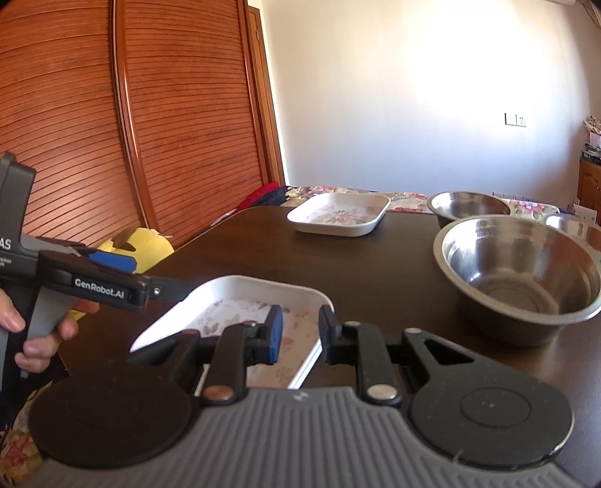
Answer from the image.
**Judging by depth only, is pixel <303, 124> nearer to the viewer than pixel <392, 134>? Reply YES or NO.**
NO

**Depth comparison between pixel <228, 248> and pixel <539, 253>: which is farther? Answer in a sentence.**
Pixel <228, 248> is more distant.

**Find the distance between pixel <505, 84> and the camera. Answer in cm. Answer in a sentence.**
The camera is 128.0 cm from pixel <505, 84>.

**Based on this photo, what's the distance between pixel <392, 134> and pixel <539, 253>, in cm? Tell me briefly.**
roughly 192.3 cm

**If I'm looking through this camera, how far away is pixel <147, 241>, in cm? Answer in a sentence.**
Pixel <147, 241> sits about 69.5 cm away.

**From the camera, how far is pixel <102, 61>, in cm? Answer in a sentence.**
It's about 57.2 cm away.

